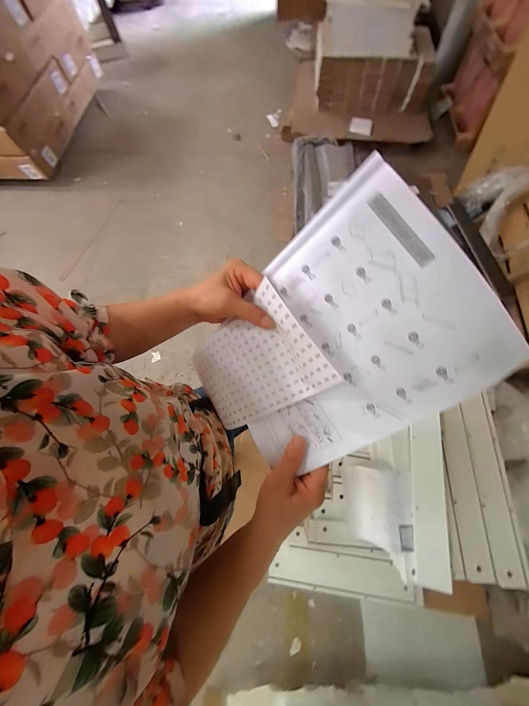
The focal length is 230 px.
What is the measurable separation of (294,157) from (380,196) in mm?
1845

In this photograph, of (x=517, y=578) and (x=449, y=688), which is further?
(x=449, y=688)

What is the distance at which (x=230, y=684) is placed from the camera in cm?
94.2

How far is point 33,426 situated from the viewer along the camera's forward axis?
154 mm

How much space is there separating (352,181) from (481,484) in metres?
0.900

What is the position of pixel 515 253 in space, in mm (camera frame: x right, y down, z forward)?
(1657, -653, 1537)

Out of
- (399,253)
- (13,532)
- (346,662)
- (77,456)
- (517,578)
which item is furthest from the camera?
(346,662)

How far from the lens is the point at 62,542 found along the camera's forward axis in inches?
5.90

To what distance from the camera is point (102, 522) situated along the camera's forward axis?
0.565 feet

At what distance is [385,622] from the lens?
4.155ft

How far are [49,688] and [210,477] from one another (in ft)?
0.719

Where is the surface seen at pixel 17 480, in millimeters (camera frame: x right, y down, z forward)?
(-146, 76, 138)

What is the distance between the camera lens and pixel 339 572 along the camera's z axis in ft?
2.885

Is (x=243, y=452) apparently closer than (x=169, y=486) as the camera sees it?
No

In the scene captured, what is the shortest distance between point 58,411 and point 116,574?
124mm

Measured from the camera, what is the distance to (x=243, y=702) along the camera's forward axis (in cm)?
88.1

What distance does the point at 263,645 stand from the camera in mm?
1022

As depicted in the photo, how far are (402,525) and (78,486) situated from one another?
33.20 inches

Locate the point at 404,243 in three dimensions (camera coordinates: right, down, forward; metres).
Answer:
(0.121, -0.095, 0.202)

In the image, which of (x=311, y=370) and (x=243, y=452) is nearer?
(x=311, y=370)

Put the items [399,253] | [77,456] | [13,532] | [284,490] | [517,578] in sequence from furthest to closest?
[517,578] → [284,490] → [399,253] → [77,456] → [13,532]

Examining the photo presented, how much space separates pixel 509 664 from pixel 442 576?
0.965 metres

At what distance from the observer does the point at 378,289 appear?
21.9cm
